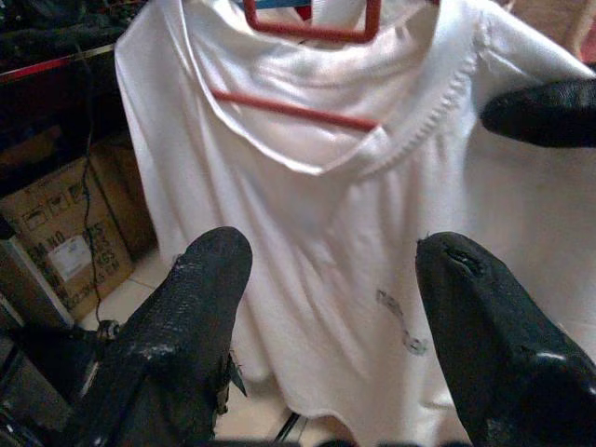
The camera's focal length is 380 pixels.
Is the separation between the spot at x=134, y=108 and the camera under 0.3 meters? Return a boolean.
false
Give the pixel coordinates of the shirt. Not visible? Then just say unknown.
x=307, y=241
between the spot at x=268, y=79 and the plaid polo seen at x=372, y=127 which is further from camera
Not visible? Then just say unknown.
unknown
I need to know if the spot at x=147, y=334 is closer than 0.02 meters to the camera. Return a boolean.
false
